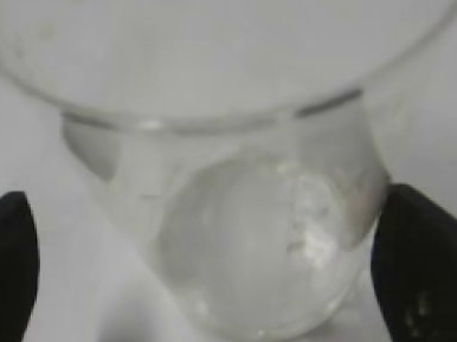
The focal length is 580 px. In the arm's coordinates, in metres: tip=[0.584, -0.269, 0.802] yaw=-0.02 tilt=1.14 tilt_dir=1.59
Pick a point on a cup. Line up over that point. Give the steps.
Cup: pixel (235, 92)
Spot straight below the gripper: (215, 299)
Error right in the picture ≈ 0.008 m
Error up in the picture ≈ 0.068 m
Picture right, in the arm's axes = (cos(yaw), sin(yaw)) = (cos(-0.02), sin(-0.02)) = (1.000, -0.020)
Picture up, in the arm's axes = (-sin(yaw), cos(yaw)) = (0.020, 1.000)
Move = error right * picture right + error up * picture up = 0.008 * (1.000, -0.020) + 0.068 * (0.020, 1.000) = (0.009, 0.068) m
Goal = tip + move = (0.584, -0.269) + (0.009, 0.068) = (0.593, -0.201) m
Distance to move = sqrt(0.009^2 + 0.068^2) = 0.069 m
Lined up to begin with (within 0.02 m)? 0.069 >= 0.02, so no
